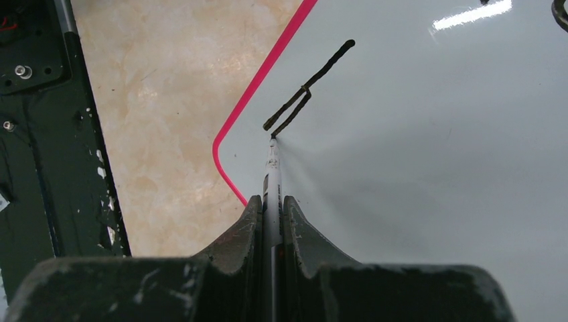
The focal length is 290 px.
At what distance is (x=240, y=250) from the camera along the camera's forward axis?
0.267 feet

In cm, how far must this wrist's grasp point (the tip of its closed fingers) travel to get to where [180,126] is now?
17.0

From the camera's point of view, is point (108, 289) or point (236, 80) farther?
point (236, 80)

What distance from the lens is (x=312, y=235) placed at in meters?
0.096

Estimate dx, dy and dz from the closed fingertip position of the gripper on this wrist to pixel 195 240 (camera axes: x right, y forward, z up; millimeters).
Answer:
(-80, 122, -52)

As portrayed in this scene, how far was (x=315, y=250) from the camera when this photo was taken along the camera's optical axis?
8.3 centimetres

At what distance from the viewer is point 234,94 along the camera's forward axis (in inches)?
10.92

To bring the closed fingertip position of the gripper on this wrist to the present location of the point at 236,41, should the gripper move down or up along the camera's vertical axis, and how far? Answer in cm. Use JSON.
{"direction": "up", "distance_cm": 13.8}

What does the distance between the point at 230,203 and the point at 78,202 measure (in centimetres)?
14.7

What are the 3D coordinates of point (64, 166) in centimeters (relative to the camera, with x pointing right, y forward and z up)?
(-21.3, 27.7, -0.4)

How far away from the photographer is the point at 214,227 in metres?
0.270

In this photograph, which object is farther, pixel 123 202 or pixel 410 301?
pixel 123 202

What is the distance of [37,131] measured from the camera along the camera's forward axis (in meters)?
0.279

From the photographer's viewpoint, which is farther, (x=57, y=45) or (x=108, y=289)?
(x=57, y=45)

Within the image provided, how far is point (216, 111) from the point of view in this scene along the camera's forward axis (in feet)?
0.909

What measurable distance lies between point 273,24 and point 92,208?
0.814ft

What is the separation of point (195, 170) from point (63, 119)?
142mm

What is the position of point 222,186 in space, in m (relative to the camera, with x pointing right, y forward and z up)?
(-0.059, 0.273, -0.022)

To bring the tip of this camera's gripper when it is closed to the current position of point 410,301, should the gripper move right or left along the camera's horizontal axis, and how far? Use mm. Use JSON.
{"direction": "right", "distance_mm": 18}

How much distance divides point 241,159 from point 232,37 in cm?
13.1

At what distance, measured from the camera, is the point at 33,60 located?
0.279m

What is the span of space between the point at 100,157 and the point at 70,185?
0.039m

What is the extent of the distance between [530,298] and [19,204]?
0.494 m

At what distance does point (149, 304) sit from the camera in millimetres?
30

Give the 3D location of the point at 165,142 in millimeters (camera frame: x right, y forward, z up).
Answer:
(-114, 277, 20)
